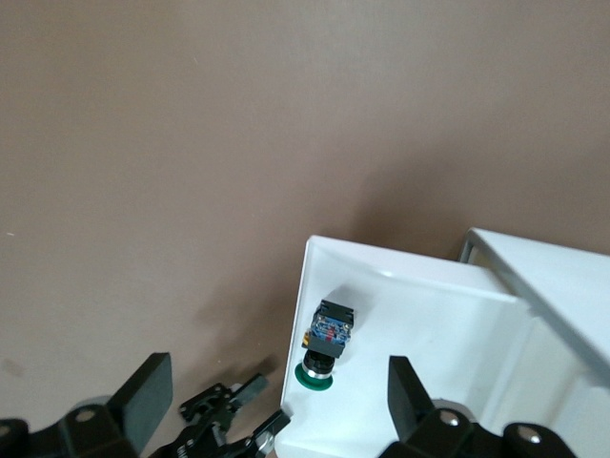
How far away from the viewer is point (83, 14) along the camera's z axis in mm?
364

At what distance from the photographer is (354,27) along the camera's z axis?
1.121 ft

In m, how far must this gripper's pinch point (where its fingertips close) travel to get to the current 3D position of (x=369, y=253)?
0.160

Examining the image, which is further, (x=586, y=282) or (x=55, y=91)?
(x=55, y=91)

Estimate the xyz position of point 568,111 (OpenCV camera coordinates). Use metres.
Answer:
(0.246, -0.112, 0.344)

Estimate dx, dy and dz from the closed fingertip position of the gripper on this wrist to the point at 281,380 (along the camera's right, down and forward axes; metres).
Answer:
(-0.023, 0.136, 0.317)

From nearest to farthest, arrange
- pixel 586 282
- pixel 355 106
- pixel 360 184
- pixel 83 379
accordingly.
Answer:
1. pixel 586 282
2. pixel 355 106
3. pixel 360 184
4. pixel 83 379

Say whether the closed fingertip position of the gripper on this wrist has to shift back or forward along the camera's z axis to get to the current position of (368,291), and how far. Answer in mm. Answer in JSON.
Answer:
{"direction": "forward", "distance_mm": 153}

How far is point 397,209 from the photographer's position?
392 mm

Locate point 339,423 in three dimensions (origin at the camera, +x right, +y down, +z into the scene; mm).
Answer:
(34, 204, 388)

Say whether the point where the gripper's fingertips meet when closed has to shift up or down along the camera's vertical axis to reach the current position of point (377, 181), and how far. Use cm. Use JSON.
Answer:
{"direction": "up", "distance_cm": 11.0}

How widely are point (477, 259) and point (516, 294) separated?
0.093 metres

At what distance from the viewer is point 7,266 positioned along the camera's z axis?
1.546 feet

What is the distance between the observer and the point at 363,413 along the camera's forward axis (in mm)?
376

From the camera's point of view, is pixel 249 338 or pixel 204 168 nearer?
pixel 204 168

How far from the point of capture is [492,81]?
0.343 m

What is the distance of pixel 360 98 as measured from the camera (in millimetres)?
361

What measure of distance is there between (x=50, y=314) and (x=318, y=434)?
1.258 ft

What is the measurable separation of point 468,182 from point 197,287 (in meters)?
0.329

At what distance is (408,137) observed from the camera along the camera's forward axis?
1.207 feet

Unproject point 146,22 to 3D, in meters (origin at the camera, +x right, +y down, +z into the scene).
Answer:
(-0.159, -0.205, 0.360)

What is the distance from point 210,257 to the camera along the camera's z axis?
435 mm

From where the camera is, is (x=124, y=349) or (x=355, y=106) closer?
(x=355, y=106)

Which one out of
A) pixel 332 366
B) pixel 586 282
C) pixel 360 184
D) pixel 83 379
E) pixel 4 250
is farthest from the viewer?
pixel 83 379

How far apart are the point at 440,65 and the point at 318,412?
0.367 metres

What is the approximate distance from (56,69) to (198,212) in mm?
207

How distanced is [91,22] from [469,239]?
0.442 m
